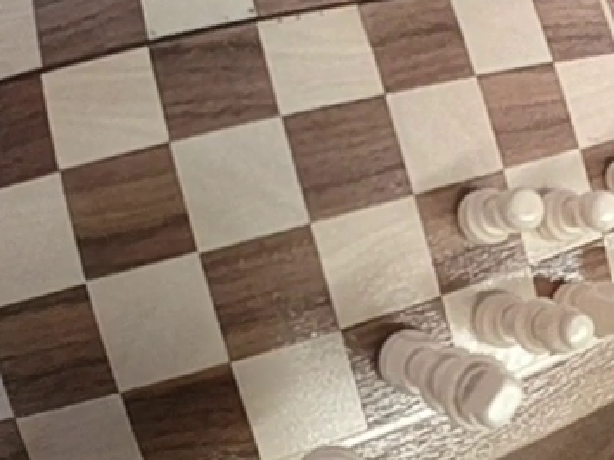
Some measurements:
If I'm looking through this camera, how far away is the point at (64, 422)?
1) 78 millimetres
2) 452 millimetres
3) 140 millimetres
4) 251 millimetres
3)

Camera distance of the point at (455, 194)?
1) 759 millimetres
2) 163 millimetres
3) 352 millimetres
2)

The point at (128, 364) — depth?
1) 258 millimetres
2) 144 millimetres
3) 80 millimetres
2)

